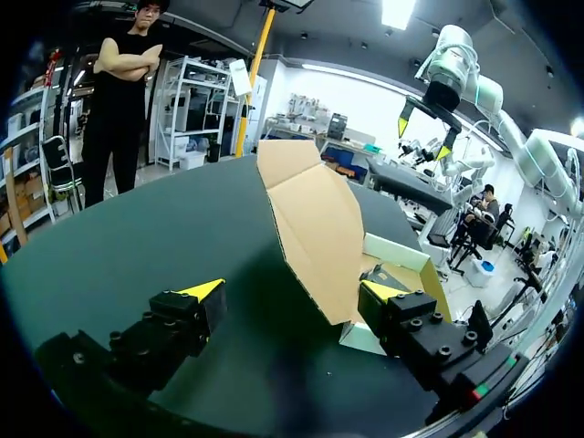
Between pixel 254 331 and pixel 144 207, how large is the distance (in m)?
0.314

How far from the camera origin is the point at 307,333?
17.1 centimetres

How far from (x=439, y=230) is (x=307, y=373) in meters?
2.098

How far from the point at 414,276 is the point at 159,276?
1.296 ft

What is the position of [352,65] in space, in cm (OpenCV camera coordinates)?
(138.7, -350.9, 338.5)

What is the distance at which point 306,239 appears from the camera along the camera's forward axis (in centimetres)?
14.1

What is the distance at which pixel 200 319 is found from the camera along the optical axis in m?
0.068

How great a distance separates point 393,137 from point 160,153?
5.002 meters

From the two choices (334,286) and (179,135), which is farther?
(179,135)

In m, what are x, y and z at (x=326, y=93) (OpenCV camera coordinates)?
(0.835, -3.106, 4.224)

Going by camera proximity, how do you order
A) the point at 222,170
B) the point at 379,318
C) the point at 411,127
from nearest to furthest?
the point at 379,318, the point at 222,170, the point at 411,127

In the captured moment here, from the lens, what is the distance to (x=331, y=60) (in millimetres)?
3488

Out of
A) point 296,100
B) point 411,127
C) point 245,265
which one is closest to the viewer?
point 245,265

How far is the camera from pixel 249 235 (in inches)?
11.91

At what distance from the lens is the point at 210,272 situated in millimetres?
217

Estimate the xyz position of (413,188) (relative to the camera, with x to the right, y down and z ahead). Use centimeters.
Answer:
(86.9, -18.6, 119.5)

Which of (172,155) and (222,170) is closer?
(222,170)

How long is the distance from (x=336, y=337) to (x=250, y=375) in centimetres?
9.8

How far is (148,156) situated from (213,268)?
11.415 feet

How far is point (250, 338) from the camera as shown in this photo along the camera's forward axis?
0.503 ft

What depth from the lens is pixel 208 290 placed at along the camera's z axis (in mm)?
85

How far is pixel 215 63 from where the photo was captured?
8.016ft

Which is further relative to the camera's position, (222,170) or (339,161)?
(339,161)
